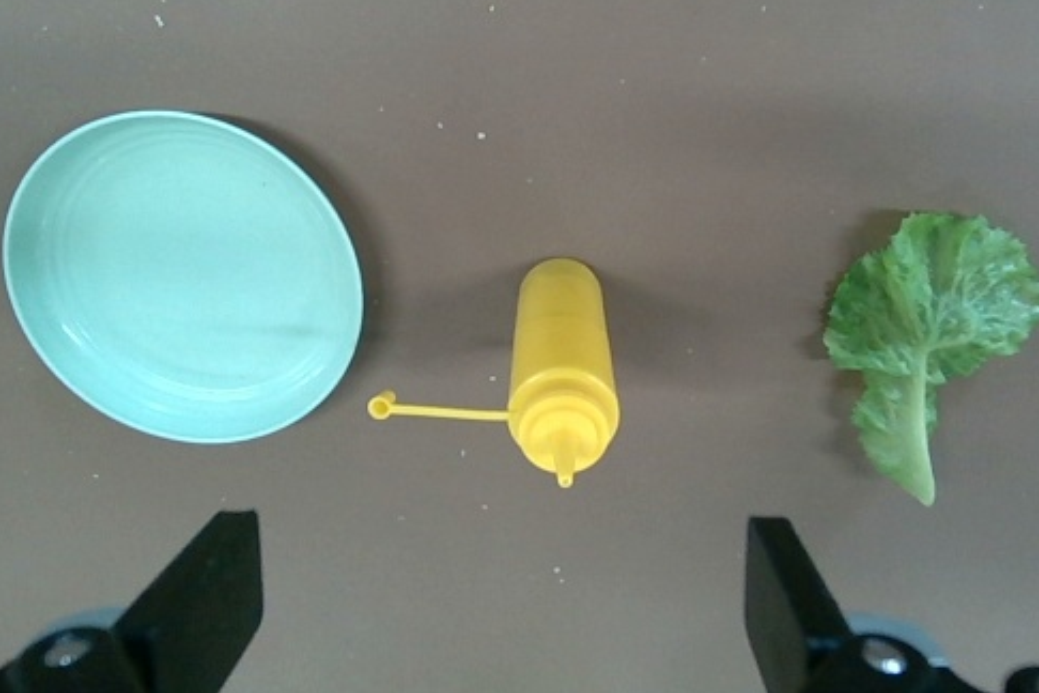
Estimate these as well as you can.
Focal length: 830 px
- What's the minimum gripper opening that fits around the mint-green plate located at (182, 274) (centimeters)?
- Approx. 19.8 centimeters.
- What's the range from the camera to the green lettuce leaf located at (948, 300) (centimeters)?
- Approx. 46.0 centimeters.
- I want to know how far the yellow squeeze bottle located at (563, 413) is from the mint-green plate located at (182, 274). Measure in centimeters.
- Approx. 26.4 centimeters.
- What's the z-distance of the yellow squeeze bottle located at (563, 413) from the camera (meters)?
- Approx. 0.337 meters.
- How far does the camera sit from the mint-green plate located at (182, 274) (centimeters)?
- Approx. 47.5 centimeters.
